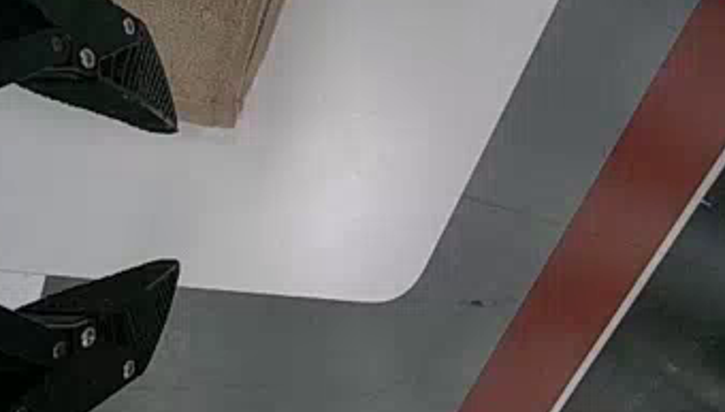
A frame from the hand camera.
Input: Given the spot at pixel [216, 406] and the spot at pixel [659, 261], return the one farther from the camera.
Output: The spot at pixel [659, 261].
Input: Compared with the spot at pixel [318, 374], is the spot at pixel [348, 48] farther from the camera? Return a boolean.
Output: False
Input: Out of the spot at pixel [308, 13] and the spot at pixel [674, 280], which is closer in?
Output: The spot at pixel [308, 13].
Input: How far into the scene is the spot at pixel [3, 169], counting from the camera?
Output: 0.24m.
